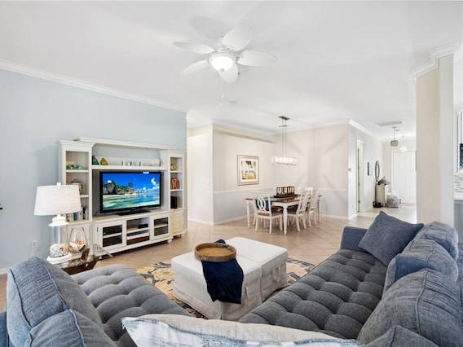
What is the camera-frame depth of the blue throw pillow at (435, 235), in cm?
173.3
